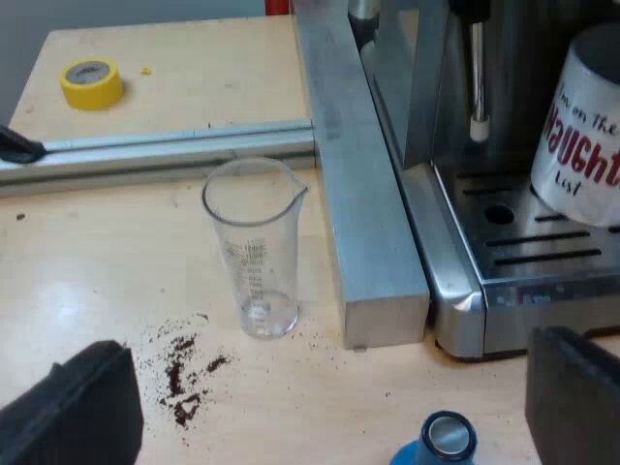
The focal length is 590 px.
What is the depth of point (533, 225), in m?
0.374
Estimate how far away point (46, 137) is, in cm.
54.1
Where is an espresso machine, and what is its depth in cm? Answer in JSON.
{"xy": [463, 73], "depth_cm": 37.1}
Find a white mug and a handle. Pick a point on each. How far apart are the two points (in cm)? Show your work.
White mug: pixel (575, 170), depth ≈ 35.2 cm
Handle: pixel (22, 150), depth ≈ 47.6 cm
Difference across the image ≈ 39.2 cm
Depth difference = 47.6 − 35.2 = 12.4 cm
Total distance = √(difference across the image² + depth difference²) = √(39.2² + 12.4²) = 41.1 cm
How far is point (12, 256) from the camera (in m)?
0.446
